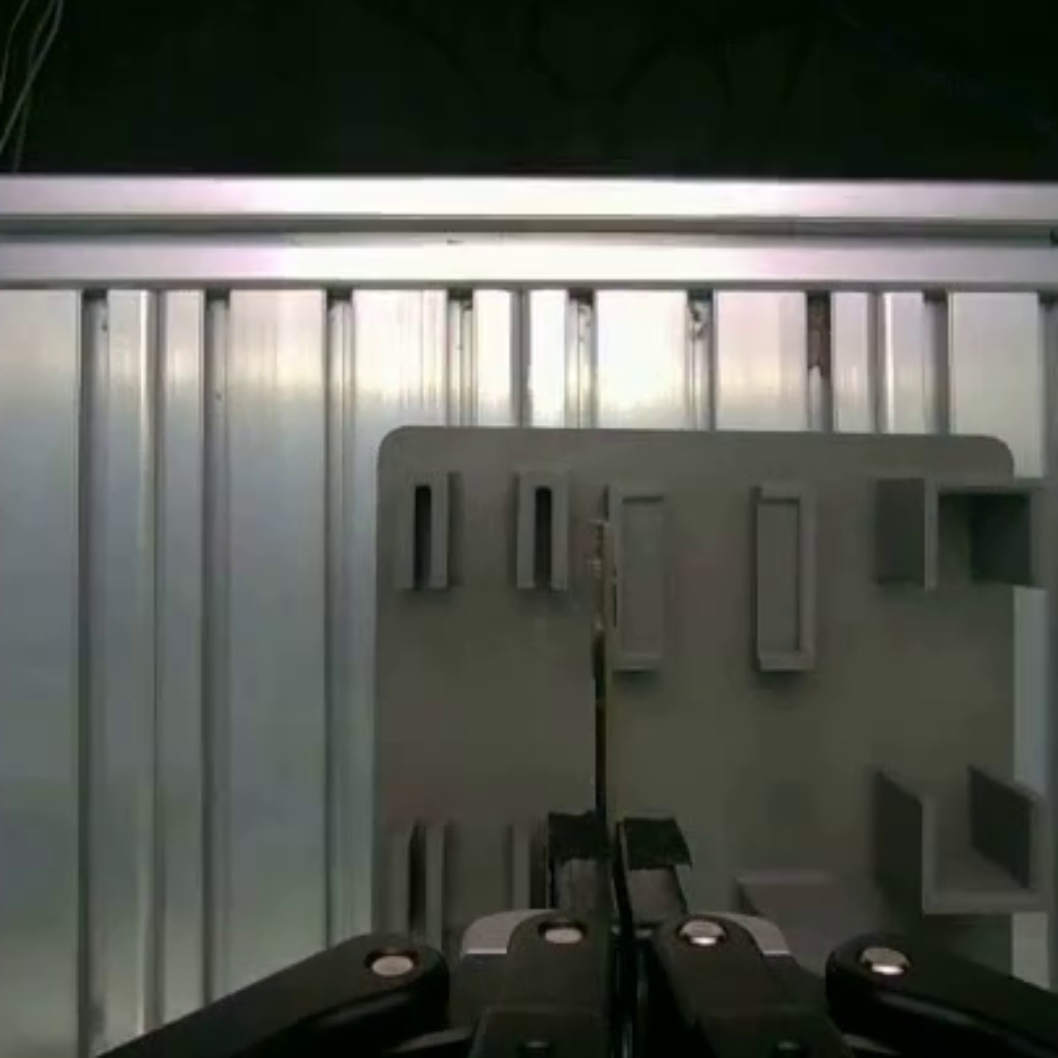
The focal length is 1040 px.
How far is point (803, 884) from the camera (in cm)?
32.5
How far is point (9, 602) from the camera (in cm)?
33.3
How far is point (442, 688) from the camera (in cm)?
33.1
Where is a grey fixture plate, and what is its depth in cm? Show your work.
Position in the image: (813, 657)
Edge pixels: (377, 685), (1012, 685)
Apparent size = 1012 − 377 = 635 px
Real size ≈ 20.6 cm
Depth = focal length × real size / apparent size = 1040 × 20.6 / 635 = 33.7 cm
